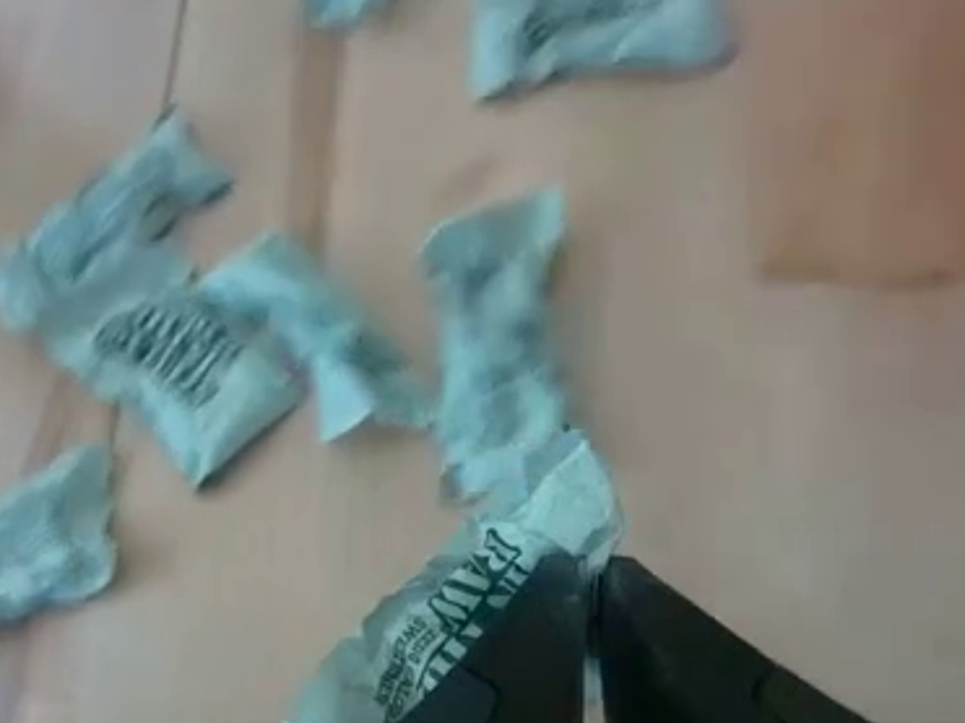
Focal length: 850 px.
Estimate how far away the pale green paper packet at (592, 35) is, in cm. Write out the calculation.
True size ≈ 5.4 cm
Edge pixels: (474, 35), (732, 35)
Apparent size = 732 − 474 = 258 px
Depth = focal length × true size / apparent size = 850 × 5.4 / 258 = 17.8 cm
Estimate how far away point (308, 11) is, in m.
0.199
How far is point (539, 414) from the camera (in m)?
0.153
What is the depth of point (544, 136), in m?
0.177
